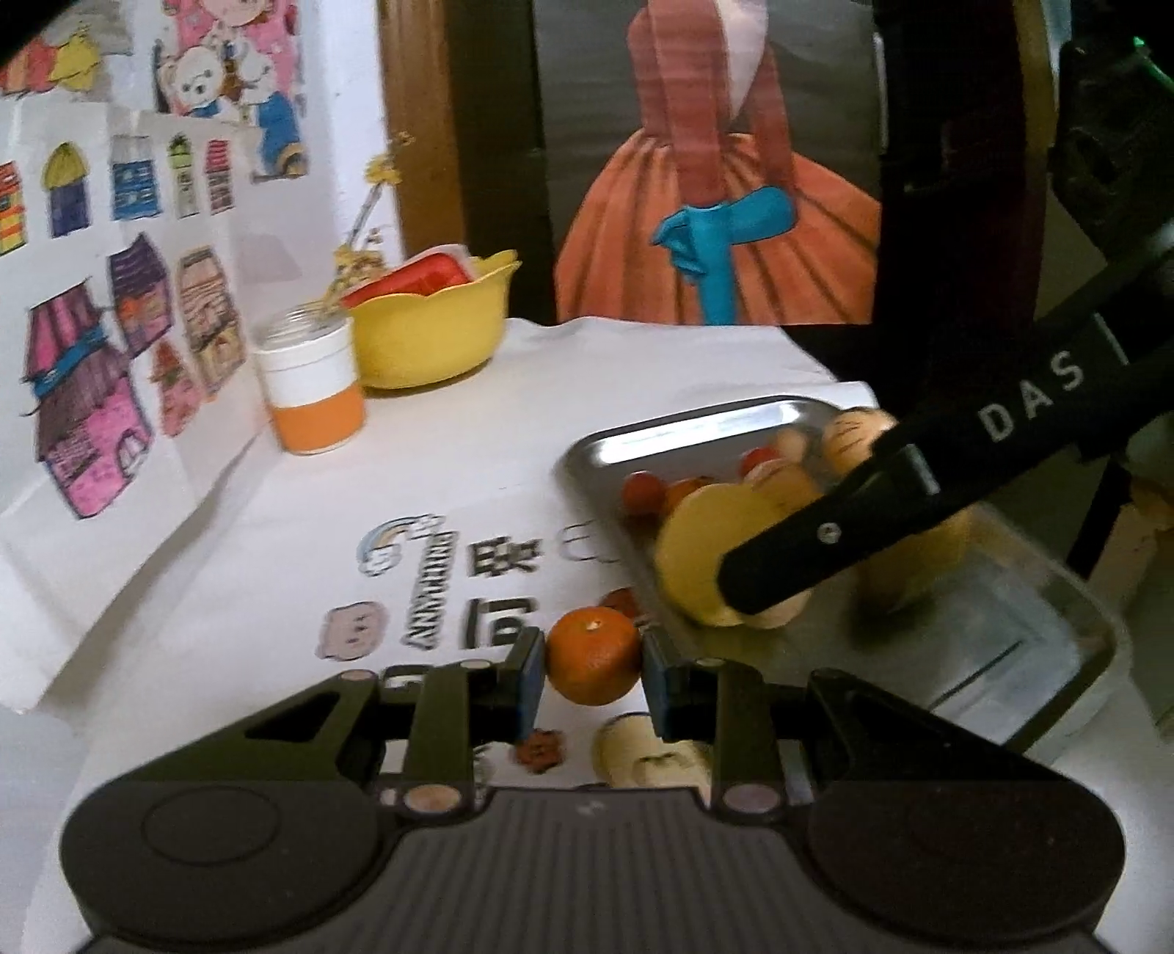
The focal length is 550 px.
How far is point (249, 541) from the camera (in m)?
0.30
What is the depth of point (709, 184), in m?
0.74
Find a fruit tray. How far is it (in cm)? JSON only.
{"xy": [1009, 647], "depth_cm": 18.5}
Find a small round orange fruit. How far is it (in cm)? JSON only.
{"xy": [642, 494], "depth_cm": 28.6}
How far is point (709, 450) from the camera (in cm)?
35.1
